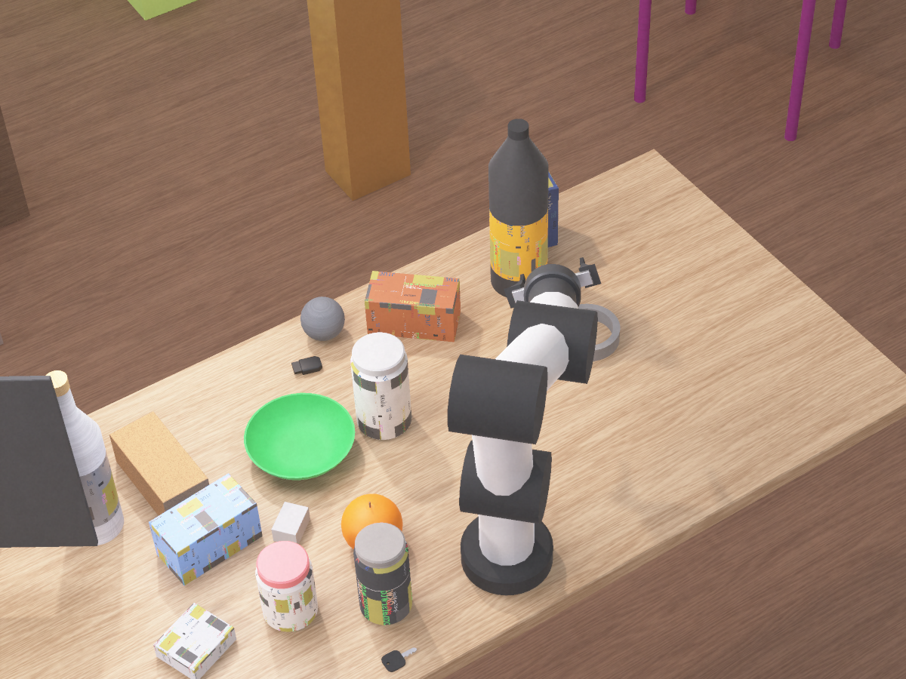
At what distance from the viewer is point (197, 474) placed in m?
2.49

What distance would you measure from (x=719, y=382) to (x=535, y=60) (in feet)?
6.71

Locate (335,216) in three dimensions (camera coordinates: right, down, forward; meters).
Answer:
(-0.271, -0.284, 4.179)

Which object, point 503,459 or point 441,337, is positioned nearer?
point 503,459

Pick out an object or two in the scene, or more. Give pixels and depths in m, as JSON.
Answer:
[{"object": "key", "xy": [395, 659], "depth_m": 2.345}]

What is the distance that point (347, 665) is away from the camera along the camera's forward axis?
92.29 inches

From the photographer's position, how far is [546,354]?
2.22m

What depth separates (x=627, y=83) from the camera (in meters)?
4.47

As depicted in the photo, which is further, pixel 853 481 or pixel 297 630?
pixel 853 481

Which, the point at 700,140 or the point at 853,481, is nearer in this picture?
the point at 853,481

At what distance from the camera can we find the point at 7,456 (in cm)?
225.8

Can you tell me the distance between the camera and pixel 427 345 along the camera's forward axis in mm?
2726

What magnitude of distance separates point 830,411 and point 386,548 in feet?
2.37

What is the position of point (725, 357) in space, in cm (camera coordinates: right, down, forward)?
(40.5, 2.6, 269.1)

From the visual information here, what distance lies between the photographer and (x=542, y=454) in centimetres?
230.4

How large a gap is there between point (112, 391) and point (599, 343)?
1457 mm

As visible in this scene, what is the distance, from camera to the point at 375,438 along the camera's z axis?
2594mm

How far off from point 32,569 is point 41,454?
27.5 cm
